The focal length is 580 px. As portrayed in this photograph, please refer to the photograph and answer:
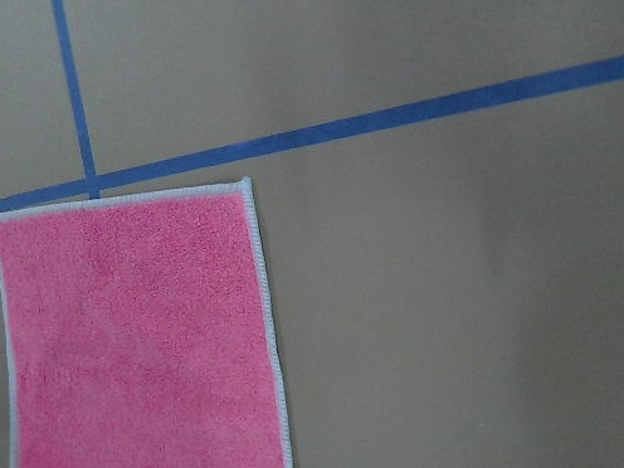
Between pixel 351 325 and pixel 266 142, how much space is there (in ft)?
0.378

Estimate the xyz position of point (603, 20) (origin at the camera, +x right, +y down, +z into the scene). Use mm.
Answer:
(127, -93, 251)

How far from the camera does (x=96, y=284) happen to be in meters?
0.409

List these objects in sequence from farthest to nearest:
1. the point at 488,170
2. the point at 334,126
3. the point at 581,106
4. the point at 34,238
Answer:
the point at 34,238 → the point at 334,126 → the point at 488,170 → the point at 581,106

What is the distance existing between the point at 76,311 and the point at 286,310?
17.3 cm

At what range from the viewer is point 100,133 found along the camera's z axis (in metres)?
0.396

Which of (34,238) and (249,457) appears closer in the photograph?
(249,457)

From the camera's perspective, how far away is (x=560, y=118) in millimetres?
263

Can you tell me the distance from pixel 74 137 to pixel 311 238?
19.4 cm

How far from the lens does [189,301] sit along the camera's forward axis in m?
0.372

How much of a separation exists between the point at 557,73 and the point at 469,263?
97mm

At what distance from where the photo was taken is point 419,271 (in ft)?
0.989

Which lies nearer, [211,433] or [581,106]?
[581,106]

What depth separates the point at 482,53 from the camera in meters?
0.276

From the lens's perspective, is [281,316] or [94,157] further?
[94,157]

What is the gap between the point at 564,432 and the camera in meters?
0.276

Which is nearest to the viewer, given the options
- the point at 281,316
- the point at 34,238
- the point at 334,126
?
the point at 334,126

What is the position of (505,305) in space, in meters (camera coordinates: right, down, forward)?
(0.095, 0.035, 0.283)

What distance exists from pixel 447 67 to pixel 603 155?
0.084 m

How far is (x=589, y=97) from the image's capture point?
256mm

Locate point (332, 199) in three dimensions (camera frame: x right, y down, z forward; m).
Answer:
(0.012, -0.019, 0.321)

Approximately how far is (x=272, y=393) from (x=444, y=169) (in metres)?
0.169

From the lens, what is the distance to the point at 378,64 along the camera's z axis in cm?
30.1
